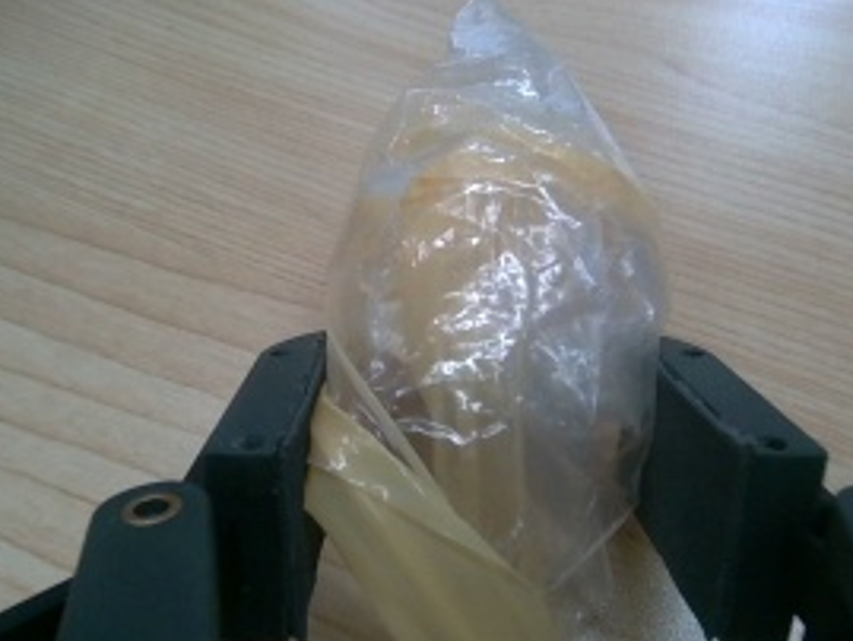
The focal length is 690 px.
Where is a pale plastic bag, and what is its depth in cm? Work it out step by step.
Location: (499, 277)
Edge pixels: (331, 328), (653, 359)
Size in pixels = √((653 − 331)² + (359 − 328)²) = 323 px
Real size ≈ 3.8 cm
Distance from the camera = focal length × real size / size in pixels = 690 × 3.8 / 323 = 8.1 cm
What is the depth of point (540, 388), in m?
0.073
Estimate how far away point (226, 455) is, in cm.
6.6
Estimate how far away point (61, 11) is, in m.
0.189
